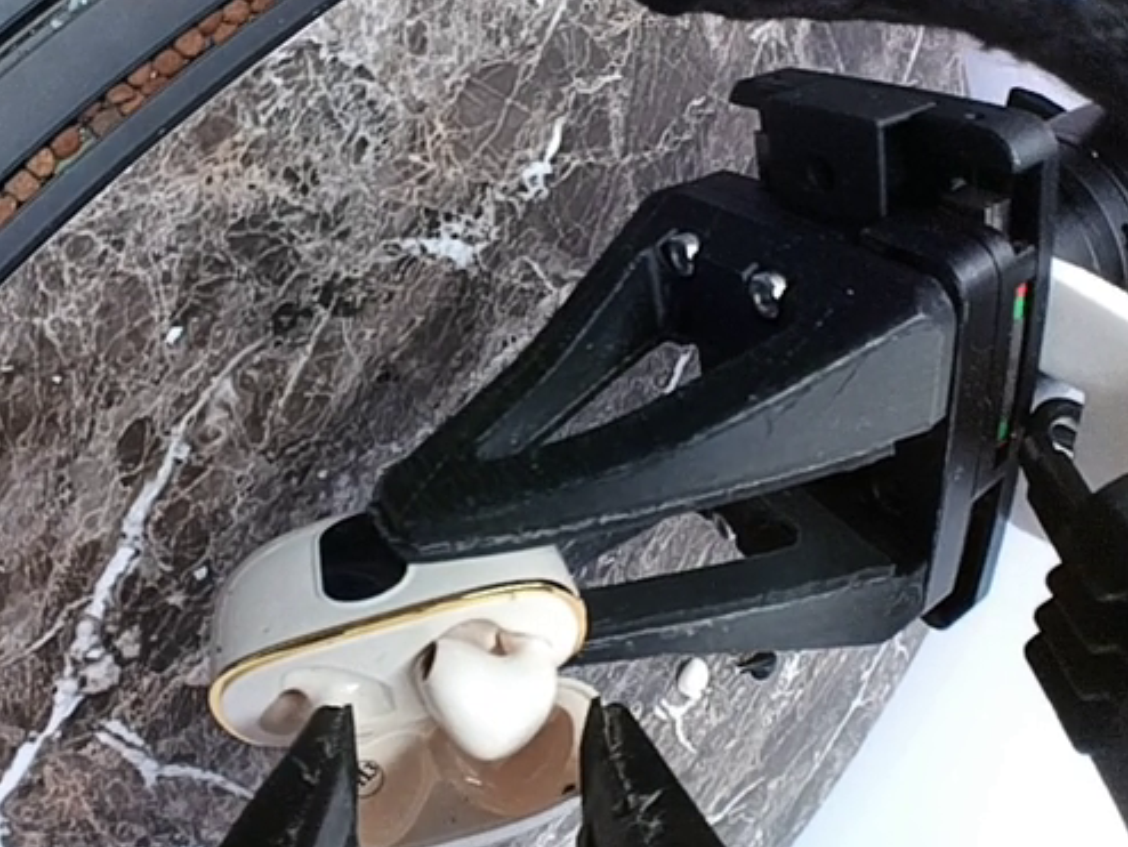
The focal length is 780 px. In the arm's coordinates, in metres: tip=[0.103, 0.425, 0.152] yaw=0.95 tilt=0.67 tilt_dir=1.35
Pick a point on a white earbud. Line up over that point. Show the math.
White earbud: at (492, 695)
Going straight down, the gripper lands at: (457, 730)
Gap right in the picture ~ 0.005 m
Gap up in the picture ~ 0.006 m
Picture right, in the arm's axes = (cos(yaw), sin(yaw)) = (cos(0.95), sin(0.95)) = (0.582, 0.813)
Picture up, in the arm's axes = (-sin(yaw), cos(yaw)) = (-0.813, 0.582)
Move = gap right * picture right + gap up * picture up = 0.005 * (0.582, 0.813) + 0.006 * (-0.813, 0.582) = (-0.002, 0.008) m
Goal = tip + move = (0.103, 0.425) + (-0.002, 0.008) = (0.101, 0.433) m
Distance to move = sqrt((-0.002)**2 + 0.008**2) = 0.008 m
Lined up already (within 0.02 m)? 0.008 < 0.02, so yes
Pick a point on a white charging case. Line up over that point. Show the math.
White charging case: at (318, 626)
Going straight down, the gripper lands at: (457, 730)
Gap right in the picture ~ -0.013 m
Gap up in the picture ~ 0.015 m
Picture right, in the arm's axes = (cos(yaw), sin(yaw)) = (cos(0.95), sin(0.95)) = (0.582, 0.813)
Picture up, in the arm's axes = (-sin(yaw), cos(yaw)) = (-0.813, 0.582)
Move = gap right * picture right + gap up * picture up = -0.013 * (0.582, 0.813) + 0.015 * (-0.813, 0.582) = (-0.020, -0.002) m
Goal = tip + move = (0.103, 0.425) + (-0.020, -0.002) = (0.083, 0.423) m
Distance to move = sqrt((-0.020)**2 + (-0.002)**2) = 0.02010 m
Lined up already (within 0.02 m)? 0.02010 >= 0.02, so no
